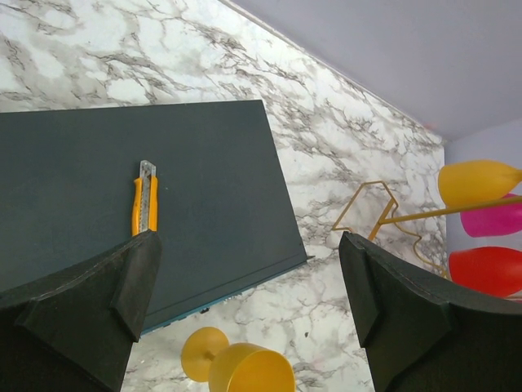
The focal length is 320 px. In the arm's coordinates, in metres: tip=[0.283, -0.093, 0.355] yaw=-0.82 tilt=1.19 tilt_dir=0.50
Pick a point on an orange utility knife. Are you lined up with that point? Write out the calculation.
Orange utility knife: pixel (145, 198)
Going straight down, the gripper lands at: (123, 266)
Offset right in the picture: about 0.008 m
Offset up in the picture: about 0.082 m
Picture right, in the arm's axes = (cos(yaw), sin(yaw)) = (cos(-0.82), sin(-0.82)) = (0.682, -0.731)
Picture up, in the arm's axes = (-sin(yaw), cos(yaw)) = (0.731, 0.682)
Move = offset right * picture right + offset up * picture up = 0.008 * (0.682, -0.731) + 0.082 * (0.731, 0.682) = (0.065, 0.050) m
New position = tip + move = (0.283, -0.093) + (0.065, 0.050) = (0.348, -0.043) m
Distance to move = sqrt(0.065^2 + 0.050^2) = 0.082 m
Lined up (within 0.02 m)? 0.082 >= 0.02, so no
